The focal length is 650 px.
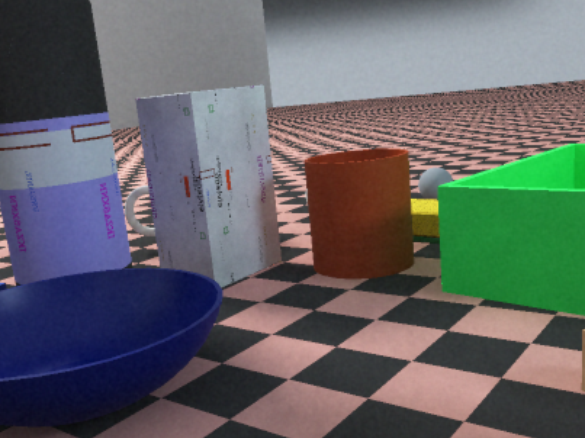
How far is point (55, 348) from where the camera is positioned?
1.350ft

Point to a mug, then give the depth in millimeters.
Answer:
(360, 213), 522 millimeters

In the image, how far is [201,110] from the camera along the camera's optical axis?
0.52 meters

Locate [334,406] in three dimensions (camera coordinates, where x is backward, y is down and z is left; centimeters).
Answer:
(-32.4, 9.5, -2.1)

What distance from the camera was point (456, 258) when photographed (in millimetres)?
469

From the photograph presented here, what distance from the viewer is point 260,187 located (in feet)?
1.90

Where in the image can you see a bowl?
(61, 340)

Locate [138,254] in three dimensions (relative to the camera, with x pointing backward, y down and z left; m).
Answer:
(-0.694, 0.039, 0.168)

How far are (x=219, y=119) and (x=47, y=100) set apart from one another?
14.8 cm

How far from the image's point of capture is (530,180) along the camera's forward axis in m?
0.56

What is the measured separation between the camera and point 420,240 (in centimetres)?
63.0

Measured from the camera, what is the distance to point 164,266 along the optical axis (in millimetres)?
567

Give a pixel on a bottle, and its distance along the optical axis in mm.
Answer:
(42, 103), 427 mm

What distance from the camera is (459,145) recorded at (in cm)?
140.9
